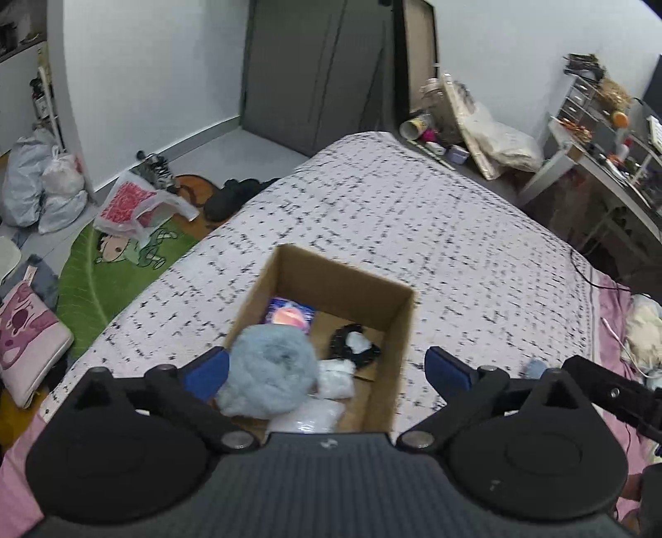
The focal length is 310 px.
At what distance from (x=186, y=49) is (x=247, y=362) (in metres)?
1.374

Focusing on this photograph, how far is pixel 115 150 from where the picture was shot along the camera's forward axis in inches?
38.00

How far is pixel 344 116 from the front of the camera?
1.253 meters

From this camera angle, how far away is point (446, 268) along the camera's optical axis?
1.543 ft

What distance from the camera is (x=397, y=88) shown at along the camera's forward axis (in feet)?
2.448

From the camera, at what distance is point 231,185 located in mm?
1108

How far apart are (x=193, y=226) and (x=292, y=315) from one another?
839mm

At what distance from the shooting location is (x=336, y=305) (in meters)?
0.364

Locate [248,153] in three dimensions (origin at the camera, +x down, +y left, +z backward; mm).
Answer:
(-613, 397, -1417)

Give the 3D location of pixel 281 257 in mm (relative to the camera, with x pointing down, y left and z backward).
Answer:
(-20, 50, -330)

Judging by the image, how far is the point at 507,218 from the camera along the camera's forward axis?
1.960ft

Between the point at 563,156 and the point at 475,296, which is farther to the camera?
the point at 563,156

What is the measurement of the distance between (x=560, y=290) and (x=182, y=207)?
1156 mm

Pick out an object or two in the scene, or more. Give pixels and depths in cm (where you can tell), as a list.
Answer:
- fluffy blue plush (269, 377): 24.0 cm
- cardboard box (397, 331)
- shiny crinkly plastic bag (306, 418): 27.2 cm

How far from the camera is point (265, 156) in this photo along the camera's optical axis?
1421 millimetres

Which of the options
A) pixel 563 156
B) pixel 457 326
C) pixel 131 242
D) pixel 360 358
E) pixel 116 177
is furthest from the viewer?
pixel 116 177

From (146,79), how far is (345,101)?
86.7cm

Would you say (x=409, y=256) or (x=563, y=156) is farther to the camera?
(x=563, y=156)
